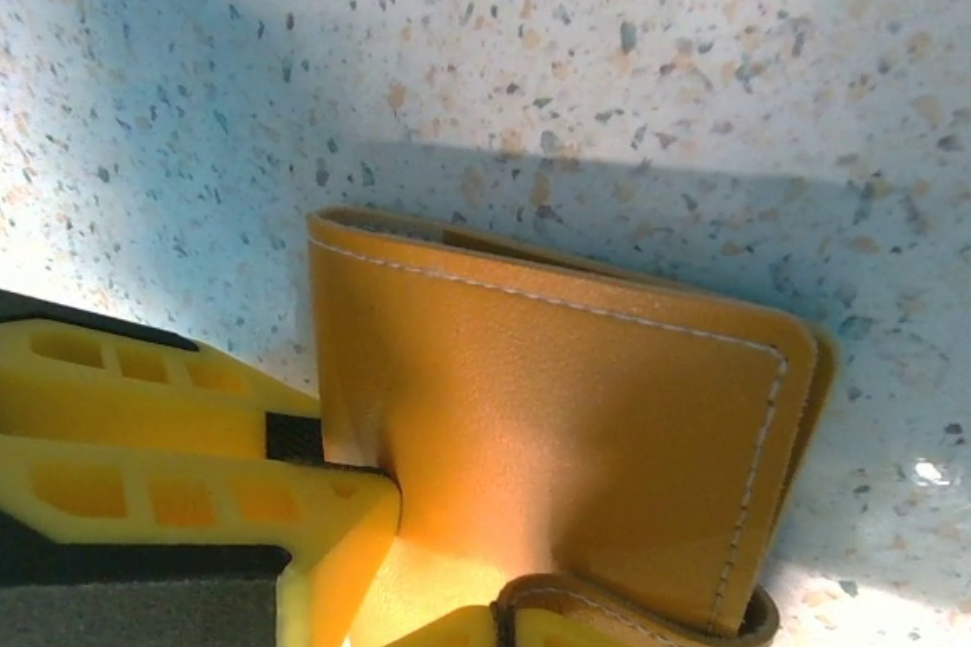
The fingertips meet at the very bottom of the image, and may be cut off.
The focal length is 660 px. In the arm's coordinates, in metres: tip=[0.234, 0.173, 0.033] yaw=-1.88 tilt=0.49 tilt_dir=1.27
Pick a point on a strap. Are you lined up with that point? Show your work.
Strap: pixel (632, 617)
Going straight down, the gripper lands at: (542, 595)
Gap right in the image: about 0.015 m
Gap up in the image: about 0.005 m (measured parallel to the ground, though from here the point appears below the landing spot)
Image right, in the arm's axes = (cos(yaw), sin(yaw)) = (cos(-1.88), sin(-1.88)) = (-0.304, -0.953)
Image up, in the arm's axes = (-sin(yaw), cos(yaw)) = (0.953, -0.304)
Move = gap right * image right + gap up * image up = 0.015 * (-0.304, -0.953) + 0.005 * (0.953, -0.304) = (0.000, -0.016) m
New position = tip + move = (0.234, 0.173) + (0.000, -0.016) = (0.234, 0.157) m
Length of the move = sqrt(0.000^2 + (-0.016)^2) = 0.016 m
Lined up (within 0.02 m)? 0.016 < 0.02, so yes
